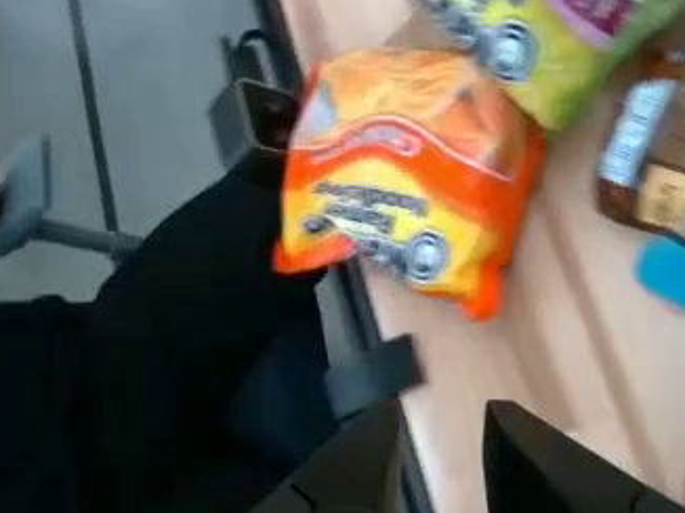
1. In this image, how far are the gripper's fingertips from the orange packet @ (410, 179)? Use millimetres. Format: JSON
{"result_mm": 187}
